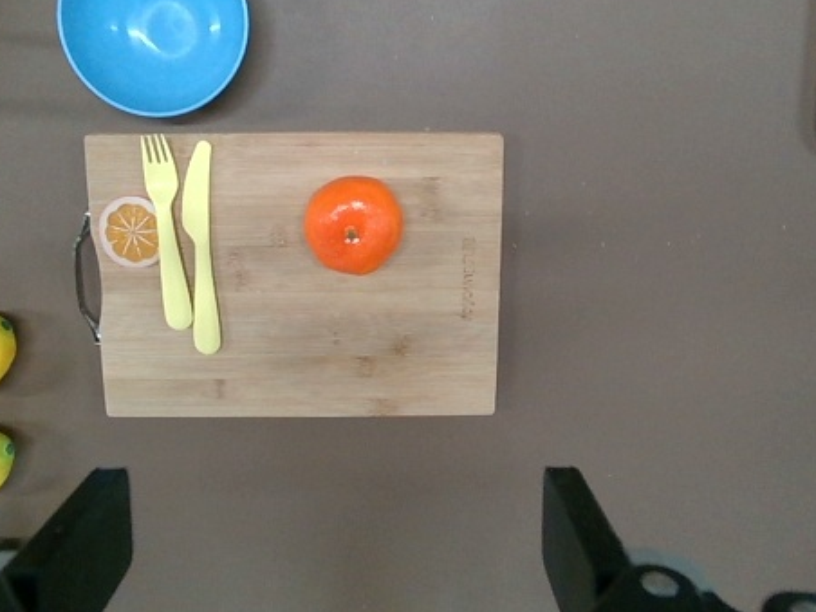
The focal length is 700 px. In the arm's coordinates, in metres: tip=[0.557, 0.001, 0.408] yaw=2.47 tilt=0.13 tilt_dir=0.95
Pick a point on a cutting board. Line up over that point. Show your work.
Cutting board: pixel (390, 342)
Where the gripper would land: (365, 204)
Offset right in the picture ≈ 0.017 m
Offset up in the picture ≈ -0.126 m
Picture right, in the arm's axes = (cos(yaw), sin(yaw)) = (cos(2.47), sin(2.47)) = (-0.783, 0.622)
Picture up, in the arm's axes = (-sin(yaw), cos(yaw)) = (-0.622, -0.783)
Move = offset right * picture right + offset up * picture up = 0.017 * (-0.783, 0.622) + (-0.126) * (-0.622, -0.783) = (0.065, 0.109) m
Target = tip + move = (0.557, 0.001) + (0.065, 0.109) = (0.622, 0.110) m
Distance to move = sqrt(0.065^2 + 0.109^2) = 0.127 m
Lined up already (within 0.02 m)? 0.127 >= 0.02, so no
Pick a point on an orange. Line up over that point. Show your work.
Orange: pixel (354, 212)
Where the gripper would land: (365, 204)
Offset right in the picture ≈ -0.008 m
Offset up in the picture ≈ -0.005 m
Picture right, in the arm's axes = (cos(yaw), sin(yaw)) = (cos(2.47), sin(2.47)) = (-0.783, 0.622)
Picture up, in the arm's axes = (-sin(yaw), cos(yaw)) = (-0.622, -0.783)
Move = offset right * picture right + offset up * picture up = -0.008 * (-0.783, 0.622) + (-0.005) * (-0.622, -0.783) = (0.009, -0.001) m
Target = tip + move = (0.557, 0.001) + (0.009, -0.001) = (0.566, 0.000) m
Distance to move = sqrt(0.009^2 + (-0.001)^2) = 0.009 m
Lined up already (within 0.02 m)? 0.009 < 0.02, so yes
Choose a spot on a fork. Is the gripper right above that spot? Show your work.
Fork: pixel (163, 183)
Where the gripper would land: (365, 204)
Offset right in the picture ≈ -0.158 m
Offset up in the picture ≈ 0.011 m
Picture right, in the arm's axes = (cos(yaw), sin(yaw)) = (cos(2.47), sin(2.47)) = (-0.783, 0.622)
Picture up, in the arm's axes = (-sin(yaw), cos(yaw)) = (-0.622, -0.783)
Move = offset right * picture right + offset up * picture up = -0.158 * (-0.783, 0.622) + 0.011 * (-0.622, -0.783) = (0.117, -0.107) m
Target = tip + move = (0.557, 0.001) + (0.117, -0.107) = (0.674, -0.106) m
Distance to move = sqrt(0.117^2 + (-0.107)^2) = 0.159 m
Lined up (within 0.02 m)? 0.159 >= 0.02, so no
